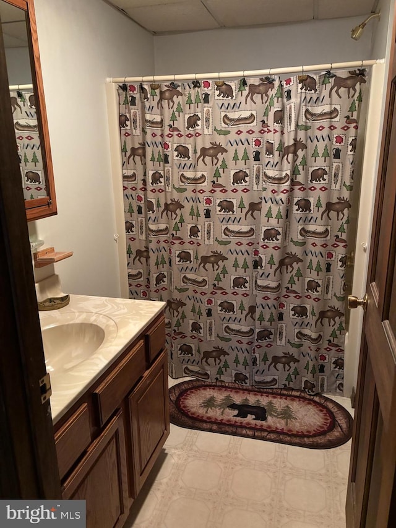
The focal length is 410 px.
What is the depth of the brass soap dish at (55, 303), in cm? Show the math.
Endpoints: (37, 306), (70, 300)
Real size ~ 14.5 cm
Size in the image = sqrt((70 - 37)**2 + (306 - 300)**2) = 34 px
Distance from the camera = focal length * real size / size in the image = 410 * 14.5 / 34 = 174.9 cm
